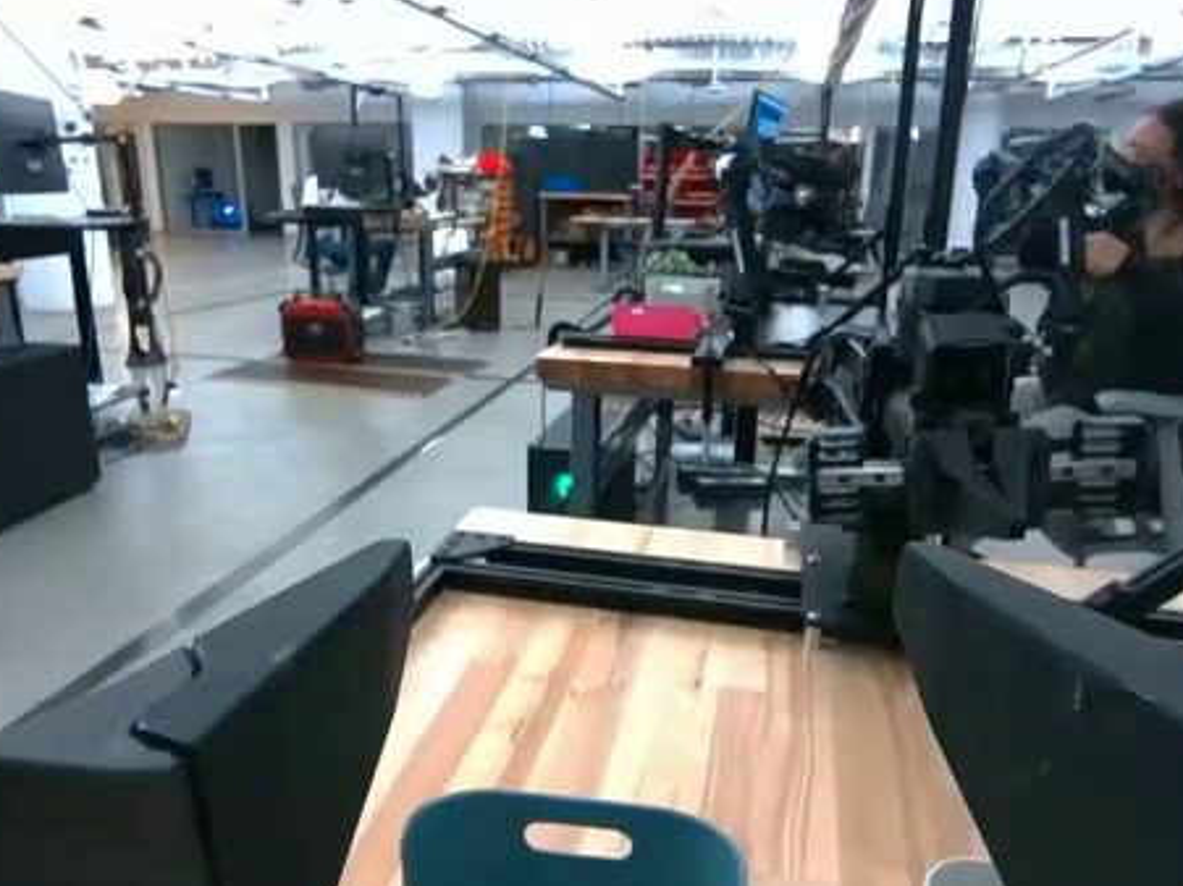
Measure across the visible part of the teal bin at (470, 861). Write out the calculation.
Real span ≈ 14.0 cm
Opposite edges: (405, 845), (733, 845)
Span in the image = 733 - 405 = 328 px
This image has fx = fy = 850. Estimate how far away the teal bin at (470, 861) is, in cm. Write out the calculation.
Distance from the camera = focal length * real span / span in the image = 850 * 14.0 / 328 = 36.3 cm
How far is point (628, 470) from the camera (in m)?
2.426
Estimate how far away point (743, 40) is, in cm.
487.6
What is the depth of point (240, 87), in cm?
526.0
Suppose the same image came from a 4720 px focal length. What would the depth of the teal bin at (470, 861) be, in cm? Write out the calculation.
Distance from the camera = focal length * real span / span in the image = 4720 * 14.0 / 328 = 201.5 cm
